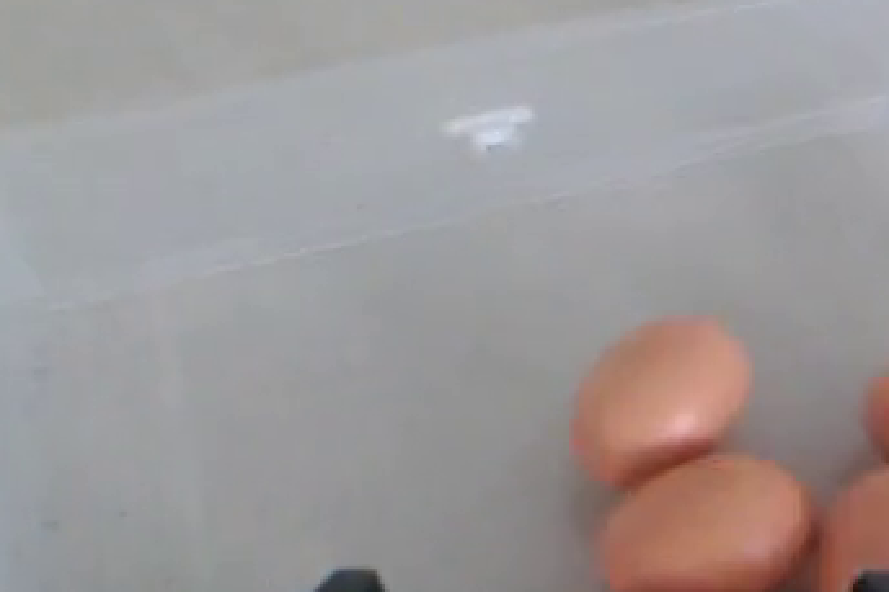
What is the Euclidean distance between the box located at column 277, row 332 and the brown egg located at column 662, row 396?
The distance is about 136 mm.
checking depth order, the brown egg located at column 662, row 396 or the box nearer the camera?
The brown egg.
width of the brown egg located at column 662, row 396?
Maybe 54 mm.
